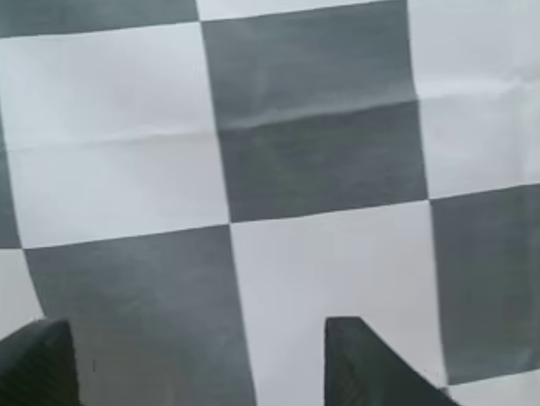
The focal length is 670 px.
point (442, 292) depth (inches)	21.1
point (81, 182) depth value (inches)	19.6
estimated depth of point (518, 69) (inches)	20.1
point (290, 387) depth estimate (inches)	21.0
